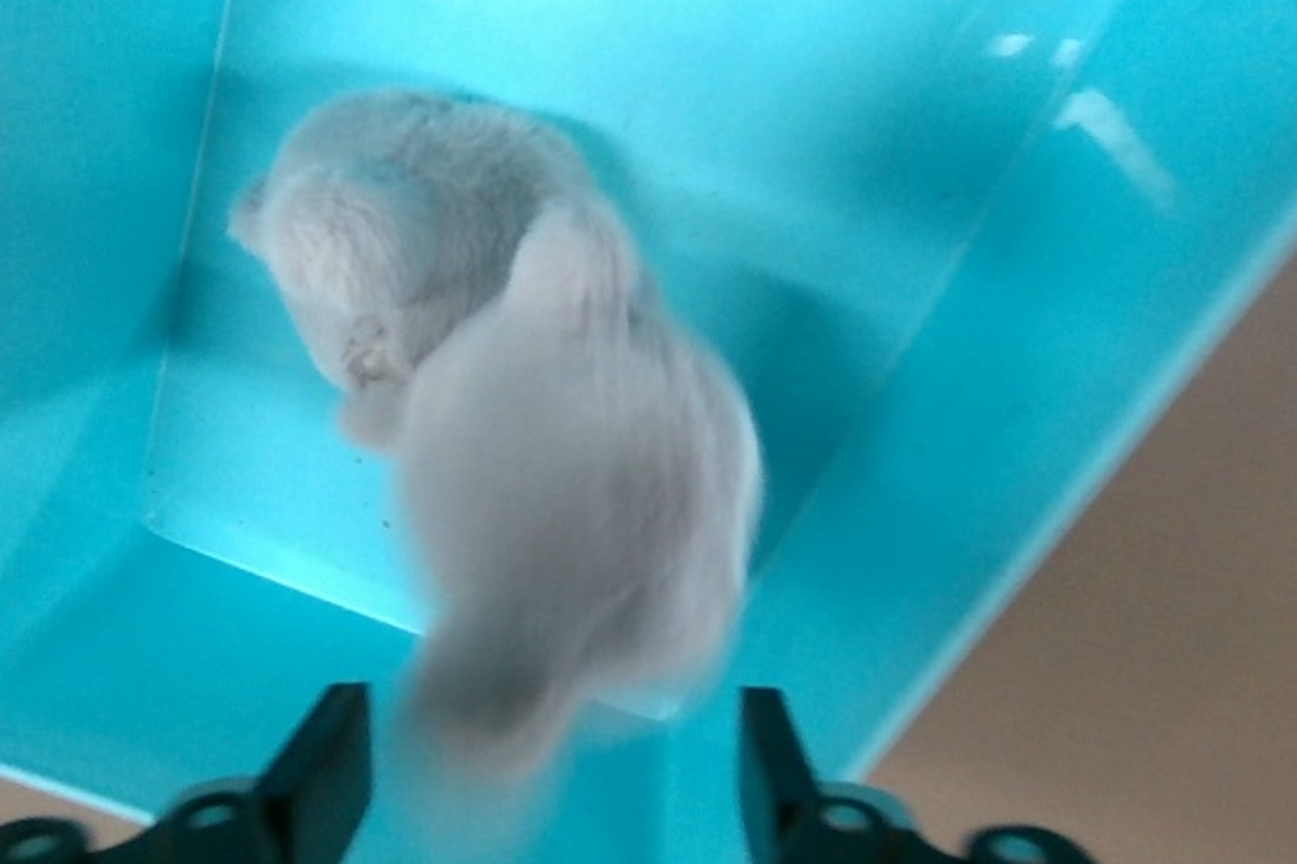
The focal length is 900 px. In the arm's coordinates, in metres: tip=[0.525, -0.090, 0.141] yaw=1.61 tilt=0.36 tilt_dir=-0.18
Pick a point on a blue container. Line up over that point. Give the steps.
Blue container: pixel (957, 134)
Going straight down, the gripper lands at: (562, 699)
Gap right in the image ≈ 0.099 m
Gap up in the image ≈ 0.090 m
Image right, in the arm's axes = (cos(yaw), sin(yaw)) = (cos(1.61), sin(1.61)) = (-0.039, 0.999)
Image up, in the arm's axes = (-sin(yaw), cos(yaw)) = (-0.999, -0.039)
Move = gap right × image right + gap up × image up = 0.099 × (-0.039, 0.999) + 0.090 × (-0.999, -0.039) = (-0.094, 0.095) m
Goal = tip + move = (0.525, -0.090) + (-0.094, 0.095) = (0.431, 0.005) m
Distance to move = √((-0.094)² + 0.095²) = 0.134 m
Lined up already (within 0.02 m)? 0.134 ≥ 0.02, so no
